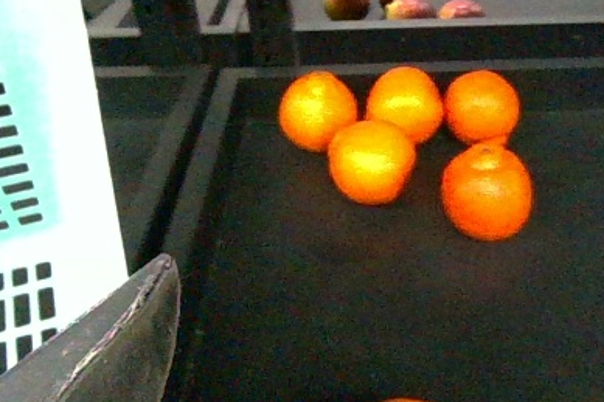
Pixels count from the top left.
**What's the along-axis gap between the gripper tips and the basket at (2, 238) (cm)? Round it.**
22 centimeters

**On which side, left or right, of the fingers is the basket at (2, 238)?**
left

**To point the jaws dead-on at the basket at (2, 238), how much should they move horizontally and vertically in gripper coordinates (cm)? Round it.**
24 centimeters left and 17 centimeters down

